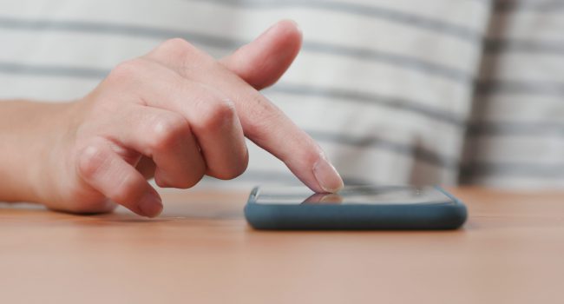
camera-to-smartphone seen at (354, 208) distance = 37.4 cm
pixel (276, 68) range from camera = 46.4 cm
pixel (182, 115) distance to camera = 41.8 cm
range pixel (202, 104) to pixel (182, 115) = 1.0 cm
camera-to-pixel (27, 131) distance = 51.2 cm
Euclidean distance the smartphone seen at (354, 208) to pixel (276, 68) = 11.0 cm
